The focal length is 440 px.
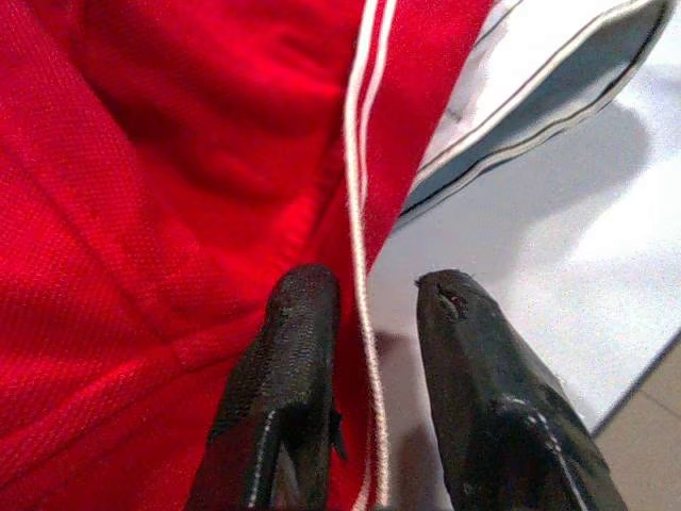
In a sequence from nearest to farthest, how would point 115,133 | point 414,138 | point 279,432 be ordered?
point 279,432 < point 115,133 < point 414,138

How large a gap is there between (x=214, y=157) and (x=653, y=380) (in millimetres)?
127

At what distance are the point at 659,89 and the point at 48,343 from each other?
0.676 feet

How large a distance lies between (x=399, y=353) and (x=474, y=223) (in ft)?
0.181

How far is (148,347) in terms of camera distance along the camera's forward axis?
0.085 m

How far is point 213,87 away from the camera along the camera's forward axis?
0.350 ft

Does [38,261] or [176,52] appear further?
[176,52]

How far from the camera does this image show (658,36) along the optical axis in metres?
0.146

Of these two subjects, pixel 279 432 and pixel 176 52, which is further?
pixel 176 52

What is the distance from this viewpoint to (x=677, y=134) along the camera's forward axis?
0.482ft

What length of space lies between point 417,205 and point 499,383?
9.8 centimetres

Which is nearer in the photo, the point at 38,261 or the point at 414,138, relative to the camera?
the point at 38,261

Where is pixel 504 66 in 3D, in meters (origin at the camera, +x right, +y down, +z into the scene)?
(0.051, -0.061, 0.134)

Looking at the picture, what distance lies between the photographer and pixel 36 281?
0.071 meters

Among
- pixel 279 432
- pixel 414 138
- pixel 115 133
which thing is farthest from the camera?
pixel 414 138

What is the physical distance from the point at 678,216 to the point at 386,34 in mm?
103

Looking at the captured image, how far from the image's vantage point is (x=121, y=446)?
80 millimetres

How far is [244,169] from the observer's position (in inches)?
4.69

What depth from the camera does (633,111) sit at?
157 millimetres

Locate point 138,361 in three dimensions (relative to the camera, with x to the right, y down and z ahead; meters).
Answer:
(-0.041, 0.020, 0.086)

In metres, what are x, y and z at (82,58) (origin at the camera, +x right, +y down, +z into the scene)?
(-0.058, -0.045, 0.094)

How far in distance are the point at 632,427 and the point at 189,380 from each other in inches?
4.07

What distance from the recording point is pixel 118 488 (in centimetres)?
8.0
